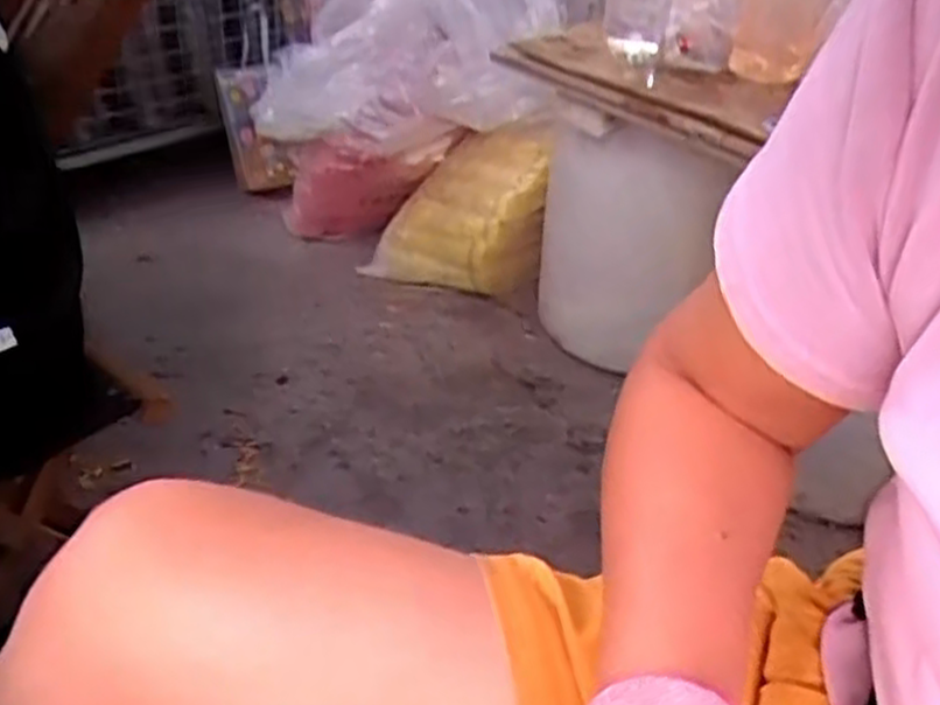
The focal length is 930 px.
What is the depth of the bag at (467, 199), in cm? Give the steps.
Opposite edges: (357, 268), (538, 267)
Physical size ≈ 31.1 cm
Apparent size = √((538 - 357)² + (268 - 267)²) = 181 px
Depth = focal length × physical size / apparent size = 930 × 31.1 / 181 = 159.8 cm
